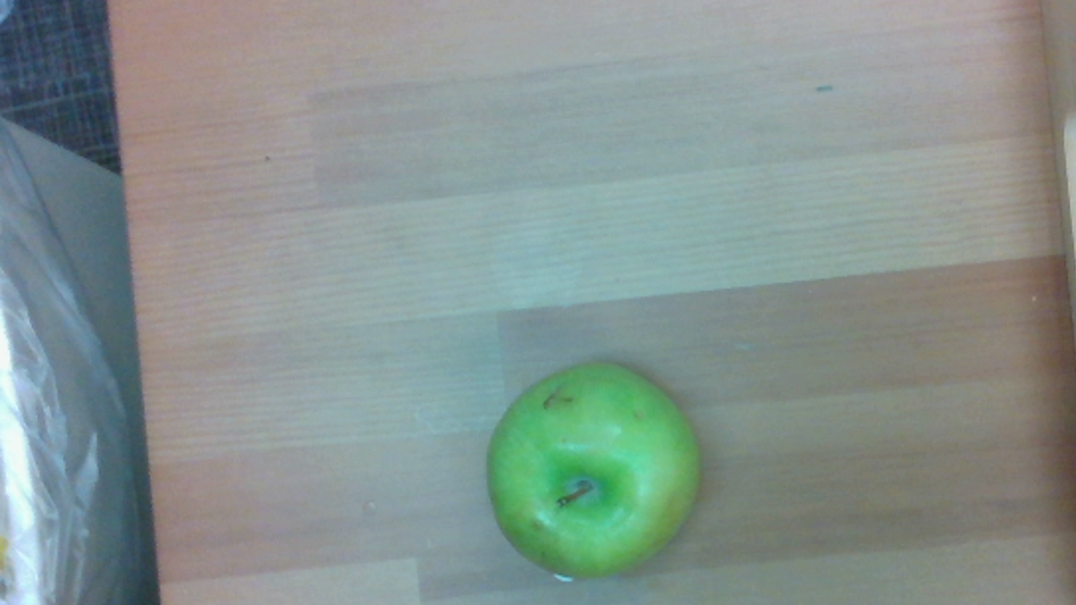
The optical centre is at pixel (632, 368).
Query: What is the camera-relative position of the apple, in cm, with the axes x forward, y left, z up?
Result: [36.0, 1.3, -2.6]
